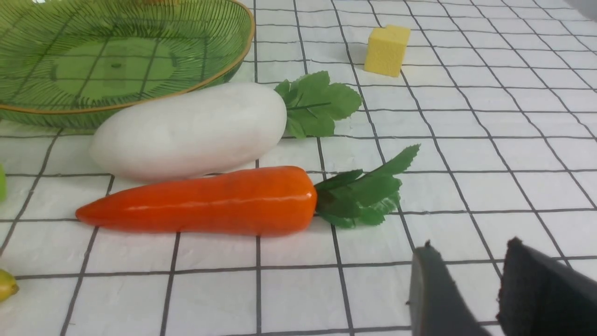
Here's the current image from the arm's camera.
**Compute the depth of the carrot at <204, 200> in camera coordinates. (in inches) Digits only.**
9.8

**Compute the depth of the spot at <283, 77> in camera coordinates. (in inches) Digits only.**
16.2

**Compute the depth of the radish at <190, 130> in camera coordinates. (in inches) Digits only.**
10.6

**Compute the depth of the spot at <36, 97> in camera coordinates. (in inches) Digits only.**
14.1

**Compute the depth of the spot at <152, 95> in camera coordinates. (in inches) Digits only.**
14.5

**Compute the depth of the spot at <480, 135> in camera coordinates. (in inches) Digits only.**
14.2

